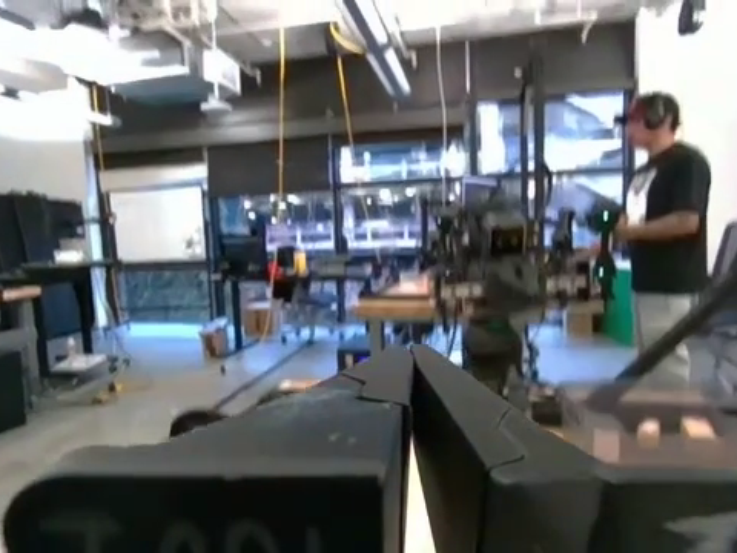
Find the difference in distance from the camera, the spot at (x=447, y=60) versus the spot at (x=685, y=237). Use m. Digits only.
2.4
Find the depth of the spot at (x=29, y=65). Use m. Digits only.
3.9
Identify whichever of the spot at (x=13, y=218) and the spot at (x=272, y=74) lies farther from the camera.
spot at (x=272, y=74)
